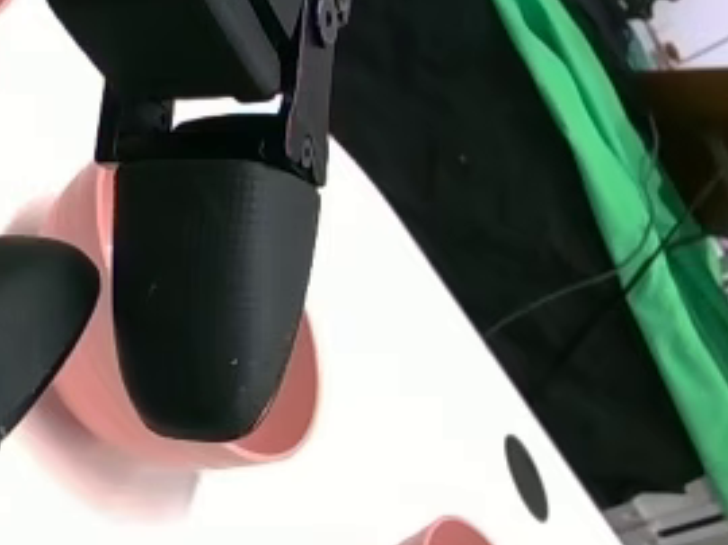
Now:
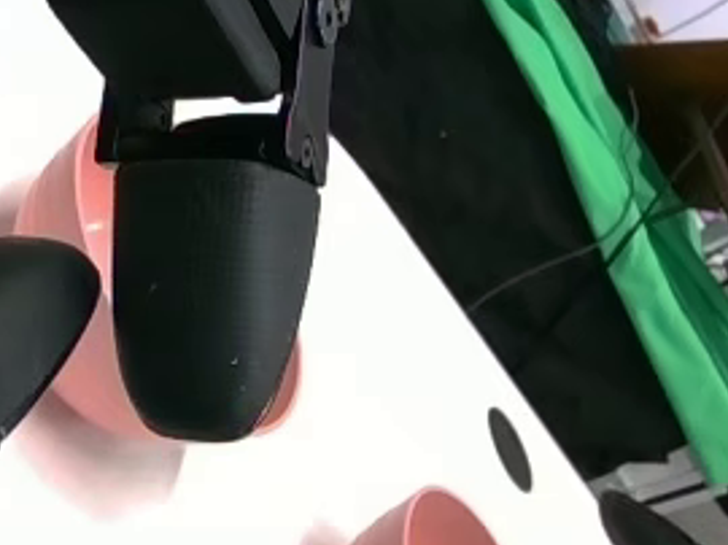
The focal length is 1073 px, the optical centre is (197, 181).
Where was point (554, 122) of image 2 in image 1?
[573, 147]
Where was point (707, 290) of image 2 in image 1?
[727, 318]
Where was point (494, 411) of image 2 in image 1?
[511, 438]
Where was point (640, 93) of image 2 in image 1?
[660, 119]
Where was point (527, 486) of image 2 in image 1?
[543, 516]
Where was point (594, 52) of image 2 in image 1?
[615, 78]
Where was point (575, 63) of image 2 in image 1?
[596, 88]
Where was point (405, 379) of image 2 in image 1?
[421, 404]
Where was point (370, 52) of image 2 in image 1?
[390, 74]
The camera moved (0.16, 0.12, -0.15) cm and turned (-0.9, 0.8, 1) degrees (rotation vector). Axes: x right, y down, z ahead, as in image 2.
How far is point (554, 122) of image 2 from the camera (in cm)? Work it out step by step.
Same point in image 1: (573, 147)
Lens distortion: small
Corrected for the turn = (573, 147) rotated by (0.9, -0.8, -1) degrees = (556, 124)
Parallax in x = 556 - 554 = 2 px, too small to triangulate
Estimated depth ~ 93.2 cm
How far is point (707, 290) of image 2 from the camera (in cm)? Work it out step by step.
Same point in image 1: (727, 318)
Lens distortion: small
Corrected for the turn = (727, 318) rotated by (0.9, -0.8, -1) degrees = (710, 291)
Parallax in x = 710 - 707 = 3 px, too small to triangulate
Estimated depth ~ 110.9 cm
